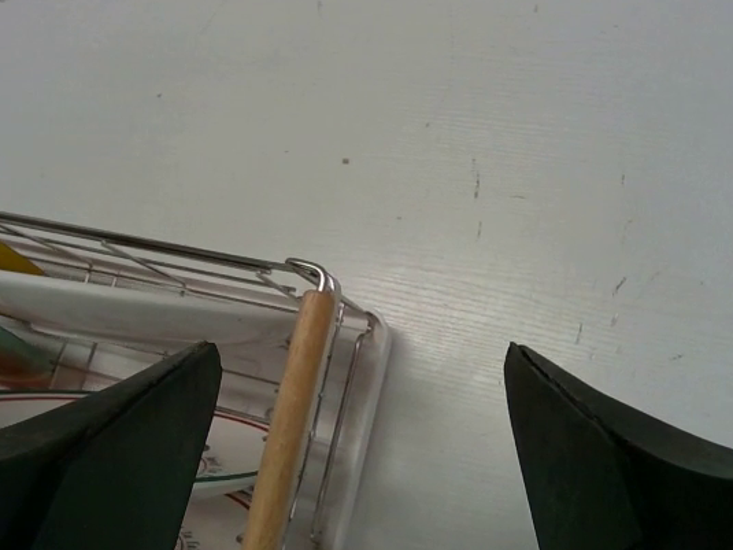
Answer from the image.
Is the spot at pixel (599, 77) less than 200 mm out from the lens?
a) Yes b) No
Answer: b) No
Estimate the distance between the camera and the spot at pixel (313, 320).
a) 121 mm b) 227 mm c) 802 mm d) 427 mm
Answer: b) 227 mm
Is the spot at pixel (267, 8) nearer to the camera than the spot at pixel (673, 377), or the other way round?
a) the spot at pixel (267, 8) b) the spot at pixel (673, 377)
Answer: b) the spot at pixel (673, 377)
